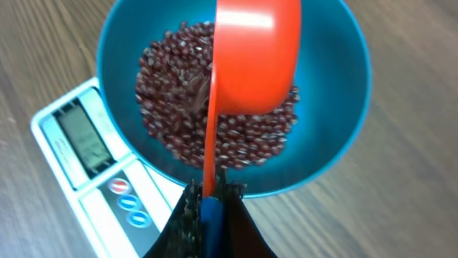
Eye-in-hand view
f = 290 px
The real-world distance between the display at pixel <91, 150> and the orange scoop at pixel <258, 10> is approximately 8 in.
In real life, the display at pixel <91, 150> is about 2 in long.
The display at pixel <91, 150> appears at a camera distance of 9 in.
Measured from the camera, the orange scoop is 4 in away.
